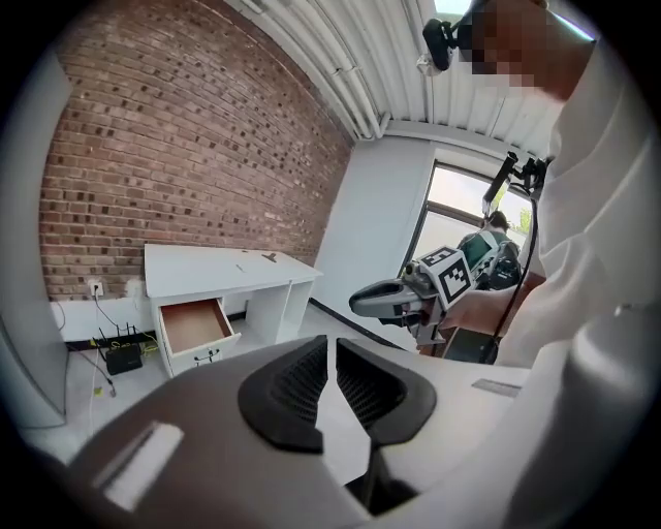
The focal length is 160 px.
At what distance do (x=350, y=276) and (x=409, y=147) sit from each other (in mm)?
1943

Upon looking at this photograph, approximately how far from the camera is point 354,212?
2039mm

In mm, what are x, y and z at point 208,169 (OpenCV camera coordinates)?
(-822, -621, 796)

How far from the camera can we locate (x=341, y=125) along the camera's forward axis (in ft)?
5.356

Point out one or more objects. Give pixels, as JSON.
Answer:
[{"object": "brick wall", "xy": [176, 155]}]

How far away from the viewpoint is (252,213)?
1.220 meters

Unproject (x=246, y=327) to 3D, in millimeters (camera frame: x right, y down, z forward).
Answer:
(-823, 638, 1353)

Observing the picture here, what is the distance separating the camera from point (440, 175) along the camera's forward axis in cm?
171.9

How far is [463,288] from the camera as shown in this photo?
196mm

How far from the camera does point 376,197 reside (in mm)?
1902

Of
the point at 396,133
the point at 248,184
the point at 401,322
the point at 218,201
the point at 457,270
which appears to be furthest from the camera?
the point at 396,133

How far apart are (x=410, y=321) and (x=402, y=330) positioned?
185.6 cm

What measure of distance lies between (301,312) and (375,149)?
7.617ft

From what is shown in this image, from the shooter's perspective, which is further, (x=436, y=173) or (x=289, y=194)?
(x=436, y=173)

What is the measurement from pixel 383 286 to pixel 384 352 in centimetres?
21.1

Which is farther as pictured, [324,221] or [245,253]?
[324,221]

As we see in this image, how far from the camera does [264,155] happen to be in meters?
1.085

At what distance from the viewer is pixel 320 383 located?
0.309ft
